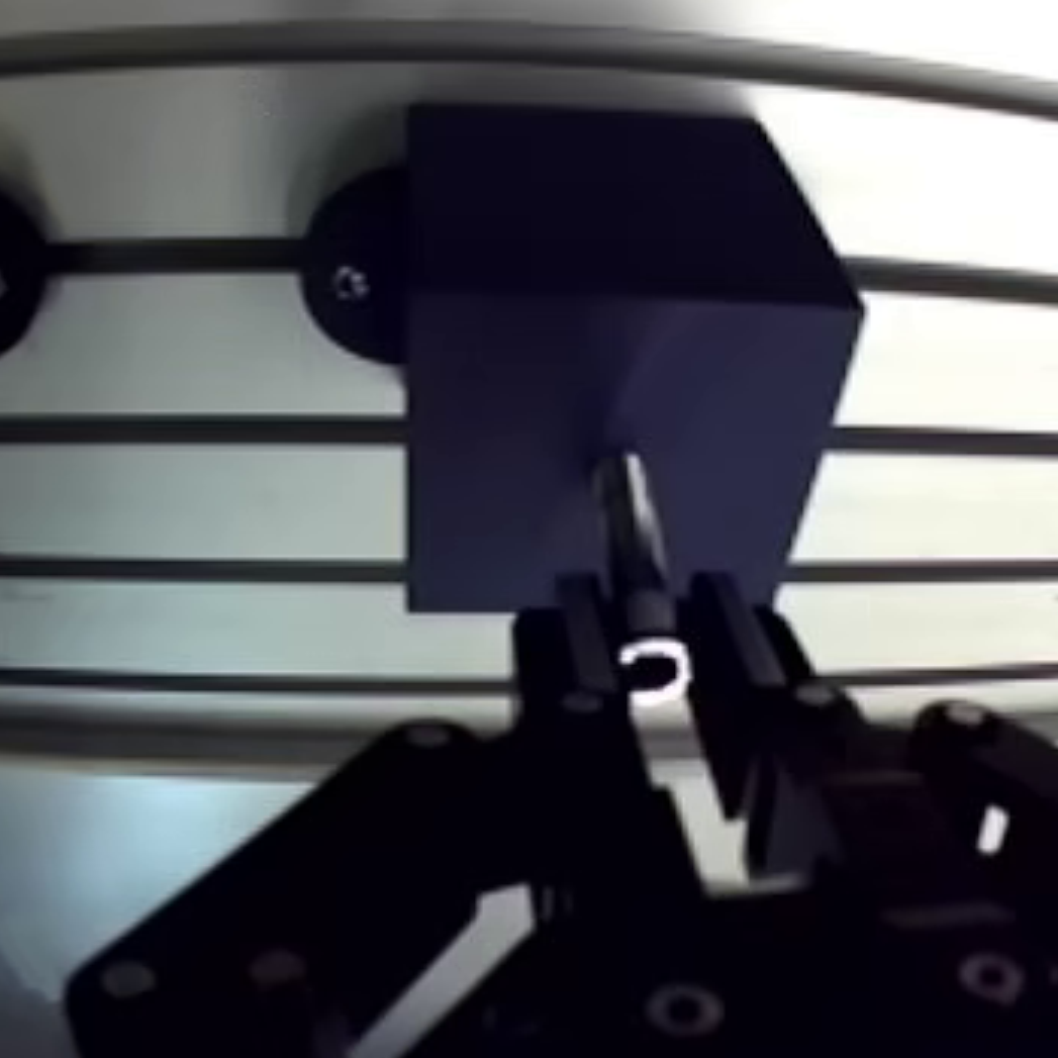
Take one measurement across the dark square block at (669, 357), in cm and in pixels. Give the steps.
True span ≈ 7.5 cm
Endpoints: (401, 357), (853, 357)
Span in the image = 853 − 401 = 452 px
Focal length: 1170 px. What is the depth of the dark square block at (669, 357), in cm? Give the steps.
Distance from the camera = focal length × true span ÷ span in the image = 1170 × 7.5 ÷ 452 = 19.4 cm
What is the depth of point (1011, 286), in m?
0.26
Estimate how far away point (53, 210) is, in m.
0.24
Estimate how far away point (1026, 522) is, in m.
0.31
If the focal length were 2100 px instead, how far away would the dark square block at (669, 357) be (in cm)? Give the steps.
Distance from the camera = focal length × true span ÷ span in the image = 2100 × 7.5 ÷ 452 = 34.8 cm
